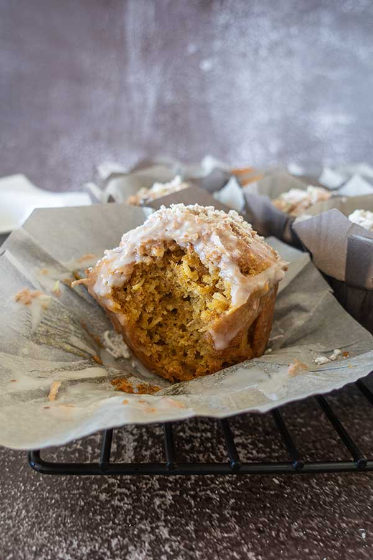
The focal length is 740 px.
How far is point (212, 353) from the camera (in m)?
0.272
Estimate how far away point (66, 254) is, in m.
0.313
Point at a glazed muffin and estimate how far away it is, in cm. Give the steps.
Pixel: (189, 290)
Edges: (79, 280), (275, 294)
Size in the image = sqrt((275 - 79)^2 + (294 - 280)^2) = 196 px
Real size: about 7.2 cm
Distance from the camera = focal length * real size / size in the image = 740 * 7.2 / 196 = 27.2 cm
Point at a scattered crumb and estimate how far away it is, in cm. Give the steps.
Pixel: (135, 387)
Edges: (111, 383), (160, 390)
Size in the image = sqrt((160 - 111)^2 + (390 - 383)^2) = 49 px
Real size: about 1.8 cm
Distance from the camera = focal length * real size / size in the image = 740 * 1.8 / 49 = 27.2 cm
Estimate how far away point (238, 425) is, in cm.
26.4
